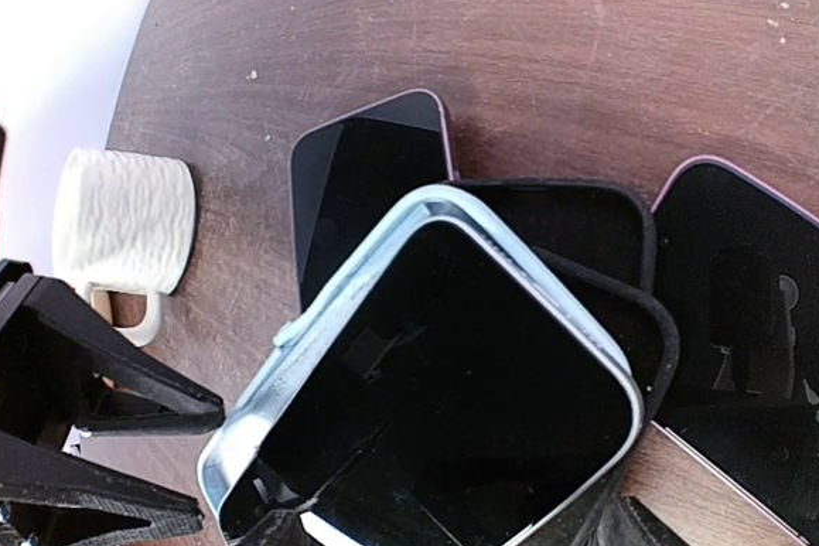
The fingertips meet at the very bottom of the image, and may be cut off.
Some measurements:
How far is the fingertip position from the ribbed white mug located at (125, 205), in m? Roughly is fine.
Distance from the claw tips to the ribbed white mug located at (125, 205) is estimated at 0.27 m.

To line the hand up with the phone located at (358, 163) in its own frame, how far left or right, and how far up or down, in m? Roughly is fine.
The alignment correction needed for the phone located at (358, 163) in the end effector's frame is 0.03 m left and 0.05 m up.

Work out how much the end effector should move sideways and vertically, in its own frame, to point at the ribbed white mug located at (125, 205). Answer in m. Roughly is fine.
In the end effector's frame, pointing the fingers straight at the ribbed white mug located at (125, 205) calls for a shift of 0.20 m left and 0.03 m up.

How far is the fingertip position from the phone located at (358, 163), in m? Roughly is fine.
Distance from the claw tips to the phone located at (358, 163) is estimated at 0.13 m.

